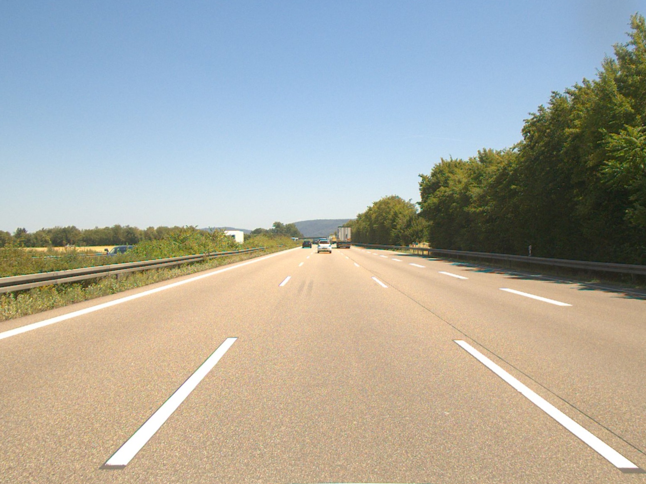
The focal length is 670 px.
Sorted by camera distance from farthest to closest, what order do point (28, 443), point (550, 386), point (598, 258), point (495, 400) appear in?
point (598, 258), point (550, 386), point (495, 400), point (28, 443)

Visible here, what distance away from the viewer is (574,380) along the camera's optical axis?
748 cm

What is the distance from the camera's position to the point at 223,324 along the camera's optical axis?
12328mm

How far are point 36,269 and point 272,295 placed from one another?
6.17 m

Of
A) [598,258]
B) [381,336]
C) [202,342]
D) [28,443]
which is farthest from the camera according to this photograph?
[598,258]

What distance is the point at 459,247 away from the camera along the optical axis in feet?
203

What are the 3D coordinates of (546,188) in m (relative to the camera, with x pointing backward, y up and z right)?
(-34.99, 2.65, 11.71)

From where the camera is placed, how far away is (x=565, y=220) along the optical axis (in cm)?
3493

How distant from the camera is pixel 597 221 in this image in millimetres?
30133

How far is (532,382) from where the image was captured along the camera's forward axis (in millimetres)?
7301

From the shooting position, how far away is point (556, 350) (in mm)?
9618

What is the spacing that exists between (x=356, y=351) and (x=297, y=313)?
4972 millimetres

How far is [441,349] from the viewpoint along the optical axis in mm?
9562

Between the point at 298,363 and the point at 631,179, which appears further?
the point at 631,179

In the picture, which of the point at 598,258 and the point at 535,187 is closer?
the point at 598,258

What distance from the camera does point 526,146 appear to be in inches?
1443

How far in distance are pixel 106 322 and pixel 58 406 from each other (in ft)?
20.3

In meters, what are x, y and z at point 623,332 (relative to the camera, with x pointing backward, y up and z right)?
(-11.38, -1.48, 5.12)

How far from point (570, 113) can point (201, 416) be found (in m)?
30.4

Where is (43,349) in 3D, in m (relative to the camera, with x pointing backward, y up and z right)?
(-9.48, -1.43, -3.90)

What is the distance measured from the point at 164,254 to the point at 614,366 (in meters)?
24.0

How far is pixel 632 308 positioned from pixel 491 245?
36.5 meters

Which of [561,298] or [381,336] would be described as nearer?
[381,336]
